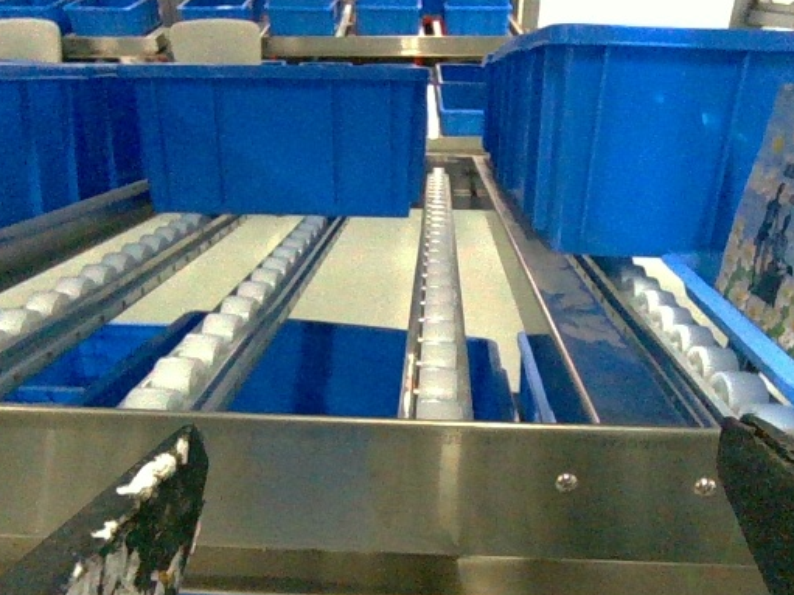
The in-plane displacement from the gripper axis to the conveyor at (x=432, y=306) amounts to 0.005 m right and 0.172 m down.
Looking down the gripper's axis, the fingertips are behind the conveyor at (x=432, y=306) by 0.324 m.
